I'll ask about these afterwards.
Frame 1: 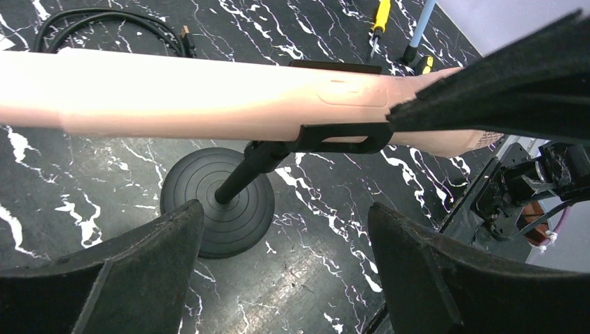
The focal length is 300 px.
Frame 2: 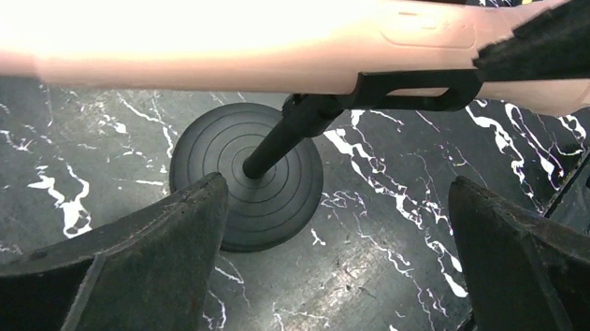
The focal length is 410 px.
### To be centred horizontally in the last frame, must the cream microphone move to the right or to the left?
right

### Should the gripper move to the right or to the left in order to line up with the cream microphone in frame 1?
left

